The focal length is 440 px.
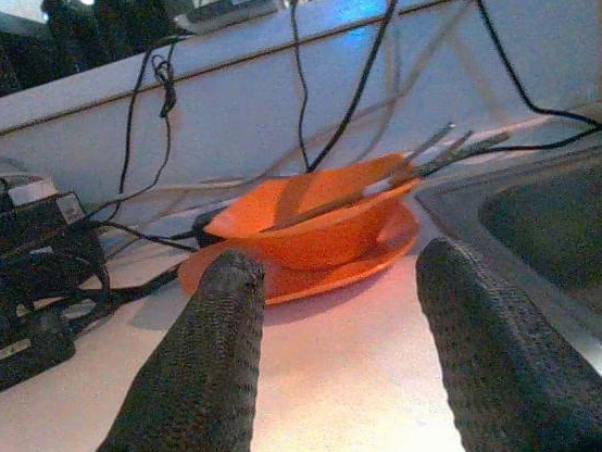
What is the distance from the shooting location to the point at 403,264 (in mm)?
343

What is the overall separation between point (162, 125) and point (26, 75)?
0.690 feet

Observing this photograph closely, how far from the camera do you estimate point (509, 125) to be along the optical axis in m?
0.535

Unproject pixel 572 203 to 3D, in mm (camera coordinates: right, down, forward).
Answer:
(296, -24, 468)

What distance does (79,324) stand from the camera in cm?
38.5

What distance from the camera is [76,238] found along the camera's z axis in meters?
0.529

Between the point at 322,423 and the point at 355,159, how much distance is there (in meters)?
0.400

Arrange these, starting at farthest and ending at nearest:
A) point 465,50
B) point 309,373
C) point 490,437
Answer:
point 465,50
point 309,373
point 490,437

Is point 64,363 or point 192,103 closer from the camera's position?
point 64,363

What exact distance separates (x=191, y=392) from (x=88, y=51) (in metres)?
0.645

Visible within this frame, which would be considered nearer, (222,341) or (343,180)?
(222,341)

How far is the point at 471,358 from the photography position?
0.073 meters

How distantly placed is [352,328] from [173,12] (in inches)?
19.46

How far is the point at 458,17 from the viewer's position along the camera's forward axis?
0.483 metres

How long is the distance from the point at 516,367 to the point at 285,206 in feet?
1.280

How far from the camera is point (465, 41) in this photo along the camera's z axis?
0.495 m

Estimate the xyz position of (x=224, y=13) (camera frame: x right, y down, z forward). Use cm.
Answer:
(-8.1, -22.5, 46.9)

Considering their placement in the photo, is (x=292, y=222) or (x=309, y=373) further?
(x=292, y=222)

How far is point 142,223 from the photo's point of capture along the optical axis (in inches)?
22.87

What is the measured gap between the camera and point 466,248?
0.299 ft

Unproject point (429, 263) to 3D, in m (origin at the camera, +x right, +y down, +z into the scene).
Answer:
(0.029, 0.008, 0.097)

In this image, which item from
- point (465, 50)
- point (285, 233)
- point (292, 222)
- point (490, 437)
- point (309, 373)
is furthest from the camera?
point (465, 50)

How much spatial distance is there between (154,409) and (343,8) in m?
0.511
